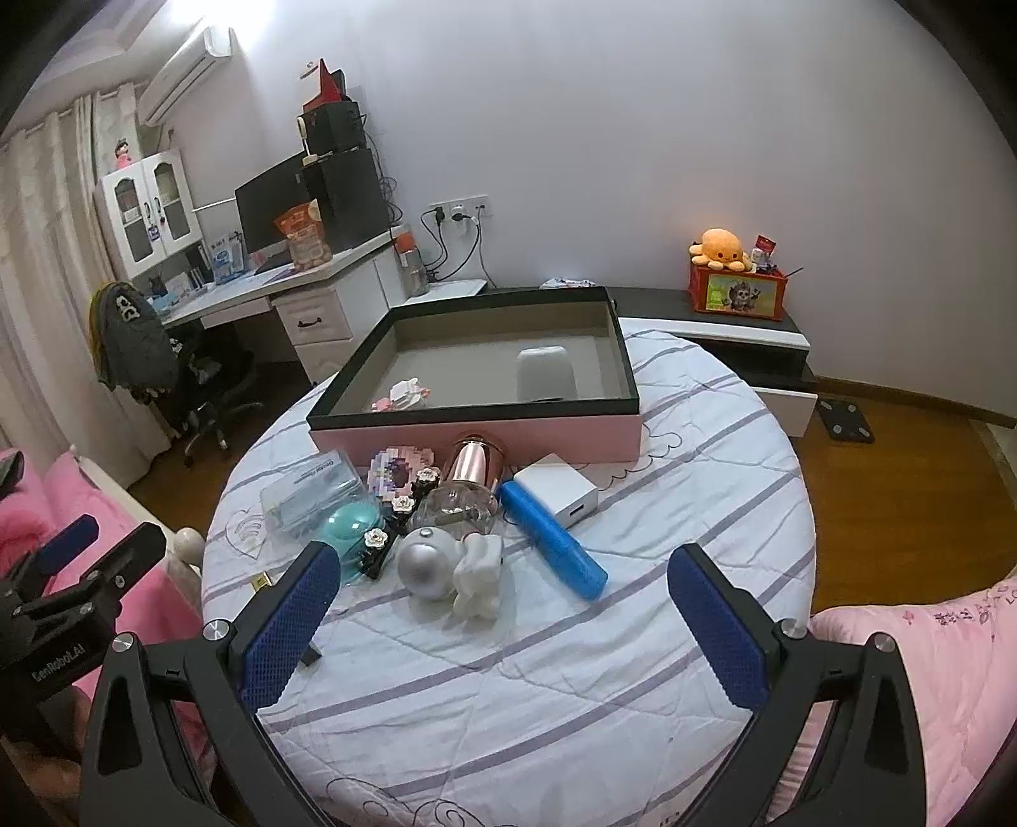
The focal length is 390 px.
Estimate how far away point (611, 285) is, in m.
1.386
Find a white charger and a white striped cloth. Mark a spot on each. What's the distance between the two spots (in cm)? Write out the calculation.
White charger: at (557, 489), depth ≈ 26.6 cm
White striped cloth: at (508, 686), depth ≈ 18.3 cm
Offset across the image ≈ 10.6 cm
Depth offset = 26.6 - 18.3 = 8.3 cm
Straight-line distance = sqrt(offset across the image^2 + depth offset^2) = sqrt(10.6^2 + 8.3^2) = 13.5 cm
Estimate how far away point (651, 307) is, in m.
1.198
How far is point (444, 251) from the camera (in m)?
1.464
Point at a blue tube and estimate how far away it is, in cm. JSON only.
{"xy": [553, 540], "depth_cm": 23.4}
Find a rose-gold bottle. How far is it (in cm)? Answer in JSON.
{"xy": [473, 462], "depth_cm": 27.9}
